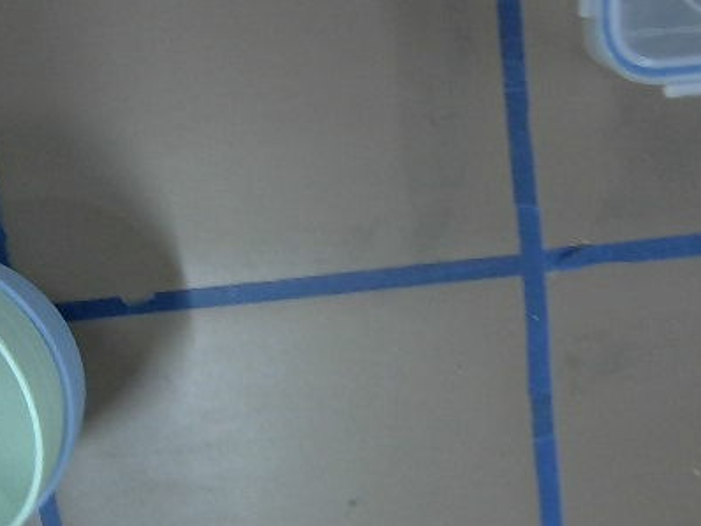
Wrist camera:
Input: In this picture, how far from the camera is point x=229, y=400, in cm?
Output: 39.4
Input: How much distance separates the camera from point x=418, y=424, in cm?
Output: 38.7
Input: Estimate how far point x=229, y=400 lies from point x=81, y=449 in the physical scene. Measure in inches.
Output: 3.2
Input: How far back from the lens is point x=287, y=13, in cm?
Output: 35.7
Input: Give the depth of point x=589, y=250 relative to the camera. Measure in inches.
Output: 14.3
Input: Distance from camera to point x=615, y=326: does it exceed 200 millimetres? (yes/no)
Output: yes
